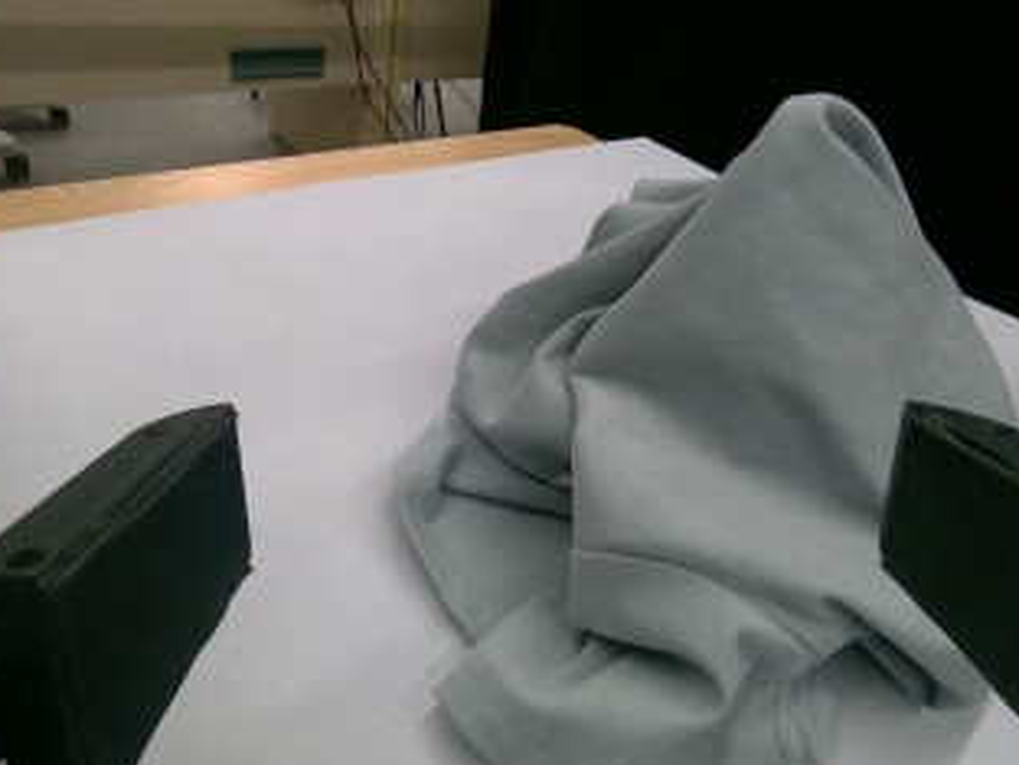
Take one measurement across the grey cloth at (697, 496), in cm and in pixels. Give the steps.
Actual size ≈ 19.5 cm
Opposite edges: (461, 620), (985, 346)
Size in pixels = √((985 − 461)² + (620 − 346)²) = 591 px
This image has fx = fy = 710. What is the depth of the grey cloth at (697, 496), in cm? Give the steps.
Distance from the camera = focal length × actual size ÷ size in pixels = 710 × 19.5 ÷ 591 = 23.4 cm
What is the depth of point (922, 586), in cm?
8.7
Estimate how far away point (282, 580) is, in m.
0.241
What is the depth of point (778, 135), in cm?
22.0
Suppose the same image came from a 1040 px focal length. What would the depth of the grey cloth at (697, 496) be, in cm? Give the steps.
Distance from the camera = focal length × actual size ÷ size in pixels = 1040 × 19.5 ÷ 591 = 34.3 cm
